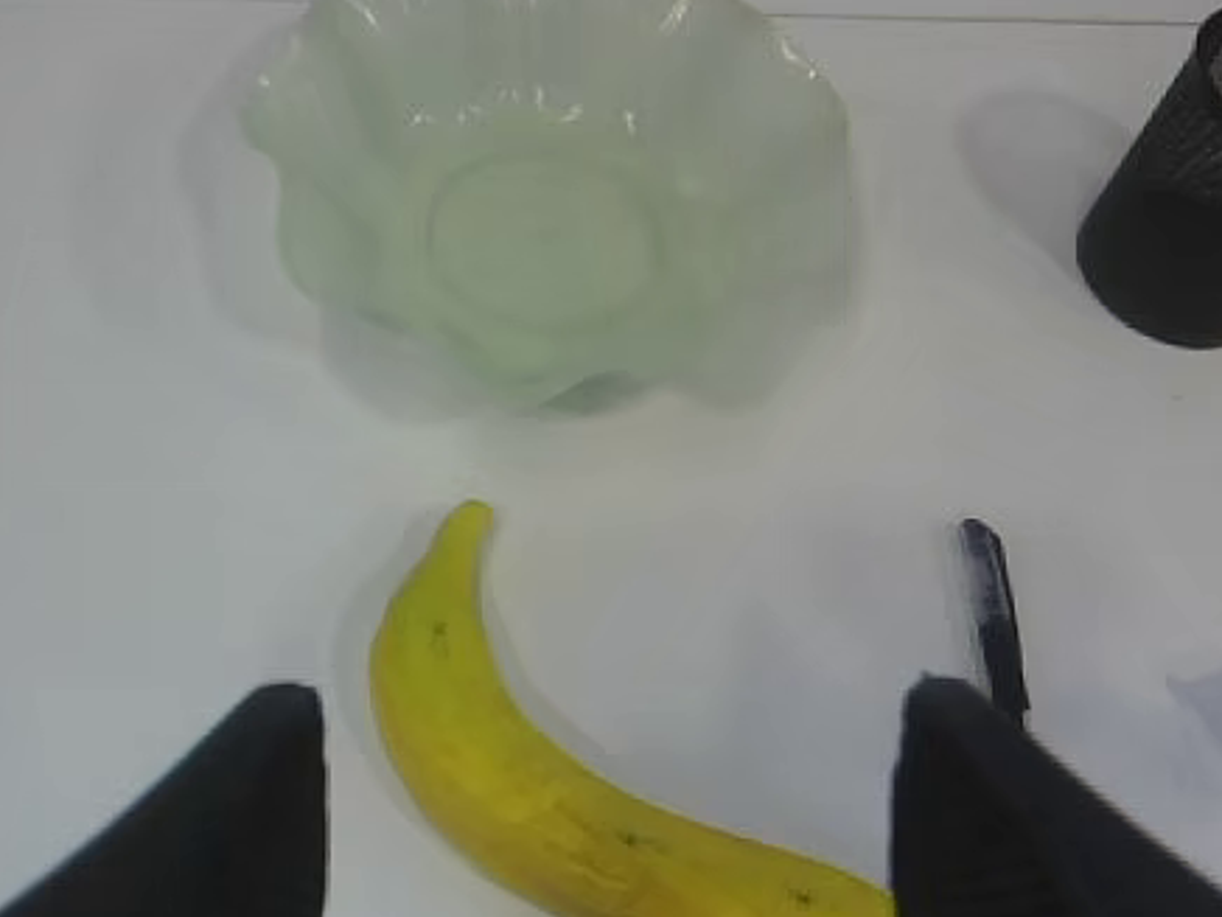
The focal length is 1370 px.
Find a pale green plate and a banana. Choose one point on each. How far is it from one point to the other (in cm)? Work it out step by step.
Pale green plate: at (556, 155), depth ≈ 54.9 cm
Banana: at (699, 898), depth ≈ 36.5 cm
Gap in the image plane ≈ 23.5 cm
Depth gap = 54.9 - 36.5 = 18.4 cm
Distance = √(gap in the image plane² + depth gap²) = √(23.5² + 18.4²) = 29.8 cm
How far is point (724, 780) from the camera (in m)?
0.423
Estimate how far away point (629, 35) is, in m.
0.547
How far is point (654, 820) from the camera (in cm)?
37.7
